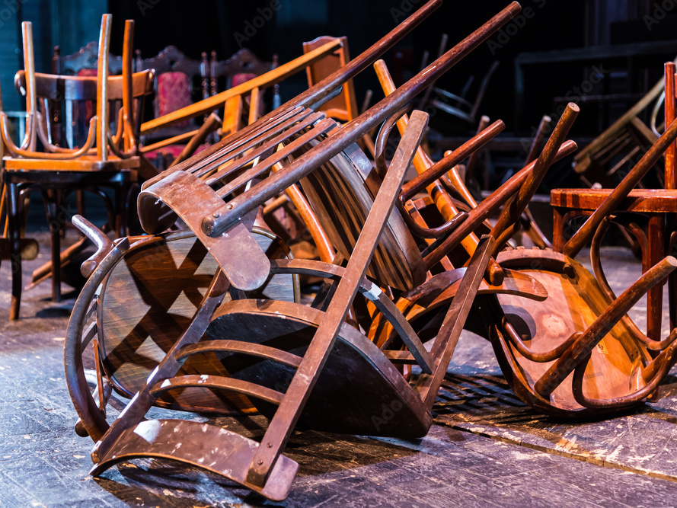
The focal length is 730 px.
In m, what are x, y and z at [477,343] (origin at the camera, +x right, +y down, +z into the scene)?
(0.54, 0.34, 2.78)

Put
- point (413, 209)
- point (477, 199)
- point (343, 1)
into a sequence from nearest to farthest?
point (413, 209)
point (477, 199)
point (343, 1)

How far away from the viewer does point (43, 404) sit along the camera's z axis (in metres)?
2.05

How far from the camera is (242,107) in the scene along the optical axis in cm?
316

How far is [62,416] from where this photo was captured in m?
1.95

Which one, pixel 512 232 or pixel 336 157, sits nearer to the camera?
pixel 336 157

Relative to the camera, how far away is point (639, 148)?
477 cm

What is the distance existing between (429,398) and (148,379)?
0.63 metres

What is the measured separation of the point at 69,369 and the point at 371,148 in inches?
78.5

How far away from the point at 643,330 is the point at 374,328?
1.45m

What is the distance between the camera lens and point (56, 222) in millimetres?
3344

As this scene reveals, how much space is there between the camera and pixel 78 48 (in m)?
7.88

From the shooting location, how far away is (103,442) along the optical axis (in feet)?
5.08

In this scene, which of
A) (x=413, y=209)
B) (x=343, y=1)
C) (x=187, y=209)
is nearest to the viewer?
(x=187, y=209)

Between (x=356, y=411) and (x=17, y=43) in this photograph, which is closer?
(x=356, y=411)

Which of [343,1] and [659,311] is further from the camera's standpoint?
[343,1]

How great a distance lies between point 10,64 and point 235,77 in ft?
13.2

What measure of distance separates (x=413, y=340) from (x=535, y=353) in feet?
1.28

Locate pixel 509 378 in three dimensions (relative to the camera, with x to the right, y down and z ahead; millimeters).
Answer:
(449, 327, 1888)

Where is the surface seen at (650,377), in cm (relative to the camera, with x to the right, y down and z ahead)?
(82, 32, 188)

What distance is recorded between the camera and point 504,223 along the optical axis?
193cm

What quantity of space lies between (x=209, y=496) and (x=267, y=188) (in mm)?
626

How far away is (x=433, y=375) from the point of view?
1.69 meters
